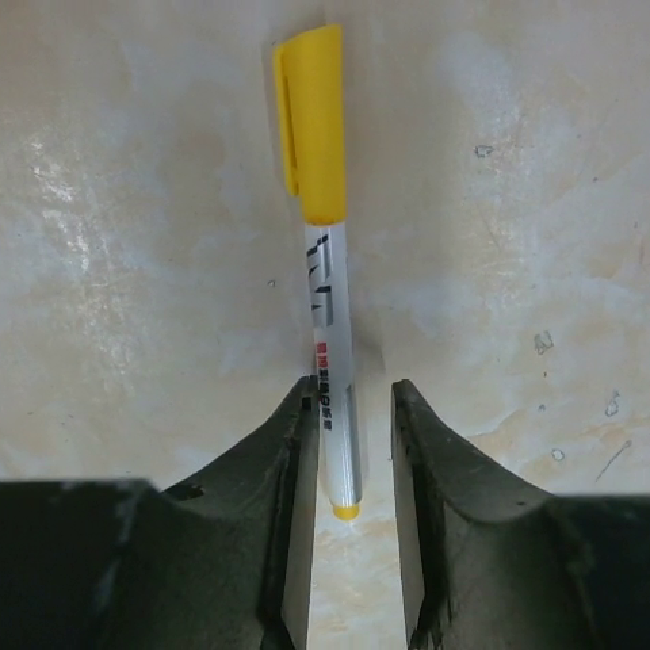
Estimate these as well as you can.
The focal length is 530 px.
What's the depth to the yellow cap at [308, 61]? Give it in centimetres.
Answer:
Roughly 11.0 centimetres.
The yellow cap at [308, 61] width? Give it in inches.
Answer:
Roughly 0.6 inches.
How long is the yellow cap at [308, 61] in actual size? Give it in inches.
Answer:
Roughly 1.6 inches.
